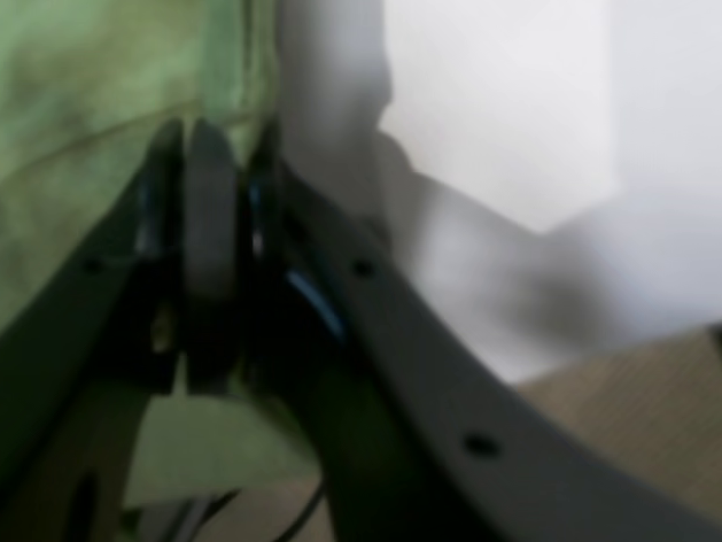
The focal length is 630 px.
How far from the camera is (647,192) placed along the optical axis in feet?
0.359

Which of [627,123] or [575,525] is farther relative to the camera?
[627,123]

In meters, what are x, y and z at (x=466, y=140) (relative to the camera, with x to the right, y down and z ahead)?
(0.017, -0.022, 0.110)

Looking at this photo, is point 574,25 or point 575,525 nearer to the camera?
point 575,525

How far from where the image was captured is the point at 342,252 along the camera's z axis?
0.289 feet

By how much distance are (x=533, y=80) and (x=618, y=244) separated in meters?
0.031

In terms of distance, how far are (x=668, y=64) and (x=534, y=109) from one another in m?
0.018

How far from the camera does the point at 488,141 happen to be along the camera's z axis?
0.361ft

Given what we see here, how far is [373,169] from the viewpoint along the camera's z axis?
0.380 ft

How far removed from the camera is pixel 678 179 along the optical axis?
0.354ft

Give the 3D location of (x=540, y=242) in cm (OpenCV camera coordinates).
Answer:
(2.9, -0.5, 11.7)

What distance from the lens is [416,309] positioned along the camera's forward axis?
0.080m

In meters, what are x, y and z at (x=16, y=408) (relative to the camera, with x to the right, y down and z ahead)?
(-0.034, 0.014, 0.057)

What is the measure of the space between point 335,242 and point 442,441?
0.117 ft

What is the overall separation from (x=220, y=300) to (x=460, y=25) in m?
0.057

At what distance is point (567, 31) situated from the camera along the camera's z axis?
0.099 m

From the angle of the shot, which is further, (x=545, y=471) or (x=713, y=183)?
(x=713, y=183)

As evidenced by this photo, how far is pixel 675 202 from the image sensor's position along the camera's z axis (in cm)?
11.0

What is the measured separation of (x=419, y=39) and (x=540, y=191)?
0.106ft

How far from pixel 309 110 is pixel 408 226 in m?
0.028

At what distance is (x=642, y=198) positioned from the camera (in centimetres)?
11.0
